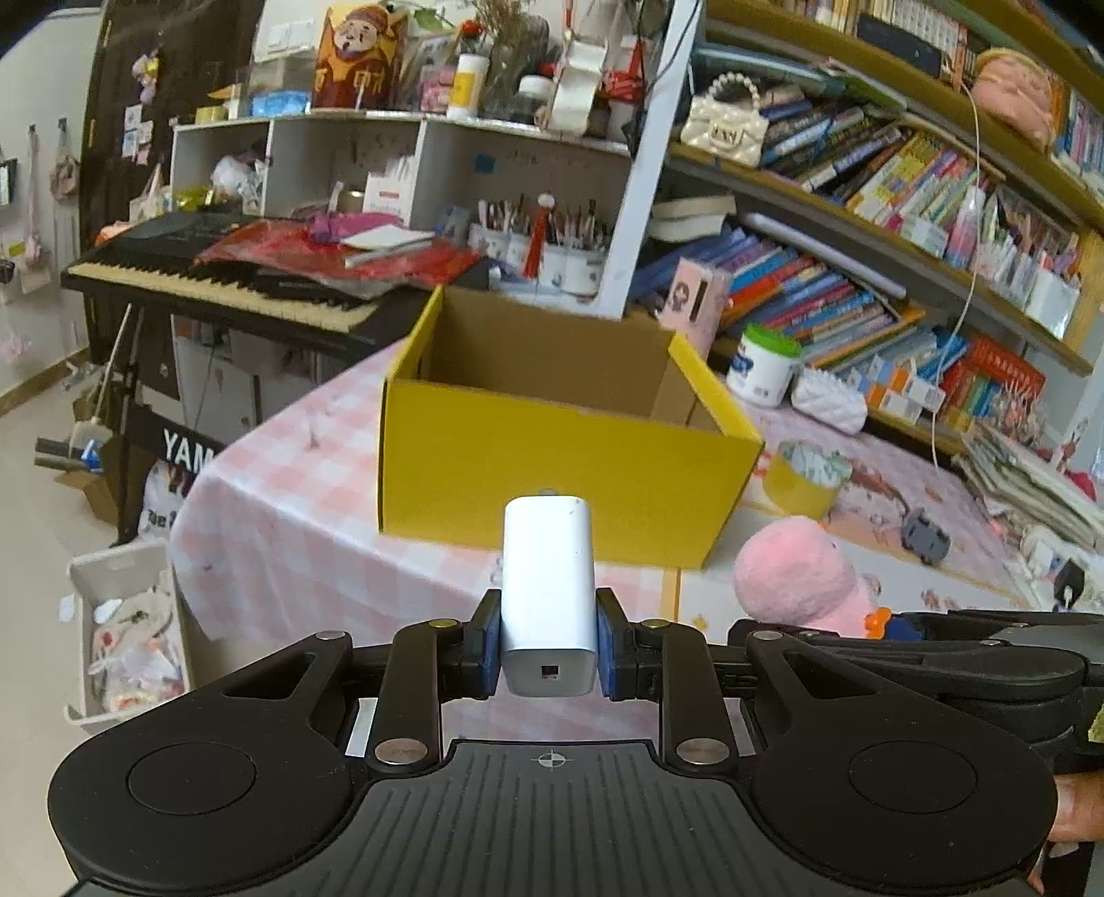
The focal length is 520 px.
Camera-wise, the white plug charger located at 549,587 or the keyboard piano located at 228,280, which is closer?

The white plug charger

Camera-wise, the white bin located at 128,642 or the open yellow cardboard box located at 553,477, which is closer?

The open yellow cardboard box

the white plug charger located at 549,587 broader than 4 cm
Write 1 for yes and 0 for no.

0

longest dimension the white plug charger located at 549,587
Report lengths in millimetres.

About 58 mm

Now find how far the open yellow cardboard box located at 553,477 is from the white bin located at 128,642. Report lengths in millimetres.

About 1099 mm

